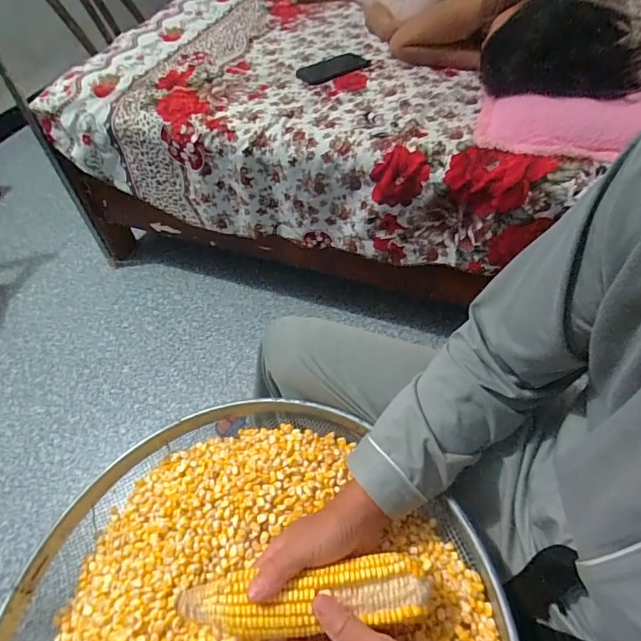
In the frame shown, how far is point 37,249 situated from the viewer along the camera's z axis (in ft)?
4.573

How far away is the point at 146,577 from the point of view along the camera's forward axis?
1.527ft

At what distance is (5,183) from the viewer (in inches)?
62.10

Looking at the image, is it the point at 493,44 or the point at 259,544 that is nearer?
the point at 259,544

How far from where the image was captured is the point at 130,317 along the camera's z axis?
119.9 centimetres

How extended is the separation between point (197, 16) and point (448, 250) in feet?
3.178

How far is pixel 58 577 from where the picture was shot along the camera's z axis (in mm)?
822

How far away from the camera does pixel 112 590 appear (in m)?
0.480

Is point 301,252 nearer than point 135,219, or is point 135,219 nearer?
point 301,252

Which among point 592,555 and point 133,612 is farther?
point 133,612

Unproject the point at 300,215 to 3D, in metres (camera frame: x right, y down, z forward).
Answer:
(-0.044, -0.228, 0.922)

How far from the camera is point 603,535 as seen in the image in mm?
284

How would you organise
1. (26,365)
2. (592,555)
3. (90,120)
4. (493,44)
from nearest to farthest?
1. (592,555)
2. (493,44)
3. (90,120)
4. (26,365)

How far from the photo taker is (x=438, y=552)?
0.448 meters

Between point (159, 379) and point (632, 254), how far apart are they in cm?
102.2

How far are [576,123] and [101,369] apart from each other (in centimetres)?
115.3

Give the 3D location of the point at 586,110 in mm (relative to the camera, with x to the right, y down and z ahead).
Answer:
(440, -348, 711)

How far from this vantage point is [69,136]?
0.968 meters

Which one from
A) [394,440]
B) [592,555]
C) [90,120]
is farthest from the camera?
[90,120]

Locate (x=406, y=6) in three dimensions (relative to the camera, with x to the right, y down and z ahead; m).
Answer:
(0.220, -0.803, 1.086)

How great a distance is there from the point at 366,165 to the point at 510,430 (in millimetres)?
538

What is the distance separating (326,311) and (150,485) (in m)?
0.696

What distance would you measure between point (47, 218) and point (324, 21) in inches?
44.32
